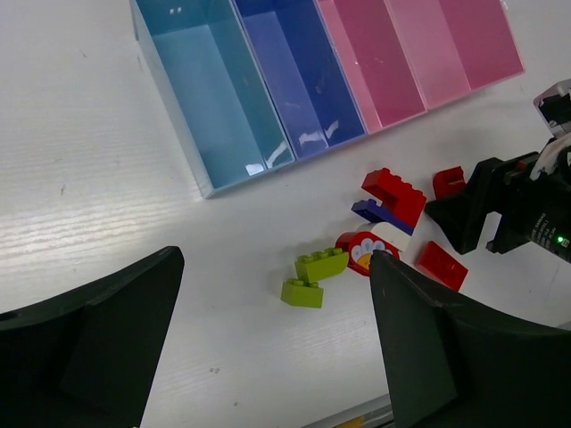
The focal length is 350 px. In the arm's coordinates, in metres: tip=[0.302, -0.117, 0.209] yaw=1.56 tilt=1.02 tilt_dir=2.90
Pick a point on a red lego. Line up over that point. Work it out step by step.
Red lego: at (434, 262)
Spot straight below the gripper: (209, 253)
Offset right in the picture ~ 0.249 m
Offset up in the picture ~ -0.010 m
Picture right, in the arm's axes = (cos(yaw), sin(yaw)) = (cos(1.56), sin(1.56)) = (0.011, 1.000)
Picture up, in the arm's axes = (-sin(yaw), cos(yaw)) = (-1.000, 0.011)
Move = offset right * picture right + offset up * picture up = 0.249 * (0.011, 1.000) + (-0.010) * (-1.000, 0.011) = (0.013, 0.249) m
Goal = tip + move = (0.302, -0.117) + (0.013, 0.249) = (0.315, 0.132) m
Length of the move = sqrt(0.013**2 + 0.249**2) = 0.249 m
Lined up already (within 0.02 m)? 0.249 >= 0.02, so no
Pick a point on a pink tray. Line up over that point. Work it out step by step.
Pink tray: at (457, 33)
Spot straight below the gripper: (209, 253)
Offset right in the picture ~ 0.293 m
Offset up in the picture ~ 0.274 m
Picture right, in the arm's axes = (cos(yaw), sin(yaw)) = (cos(1.56), sin(1.56)) = (0.011, 1.000)
Picture up, in the arm's axes = (-sin(yaw), cos(yaw)) = (-1.000, 0.011)
Move = offset right * picture right + offset up * picture up = 0.293 * (0.011, 1.000) + 0.274 * (-1.000, 0.011) = (-0.271, 0.296) m
Goal = tip + move = (0.302, -0.117) + (-0.271, 0.296) = (0.031, 0.179) m
Length of the move = sqrt((-0.271)**2 + 0.296**2) = 0.401 m
Lined up already (within 0.02 m)? 0.401 >= 0.02, so no
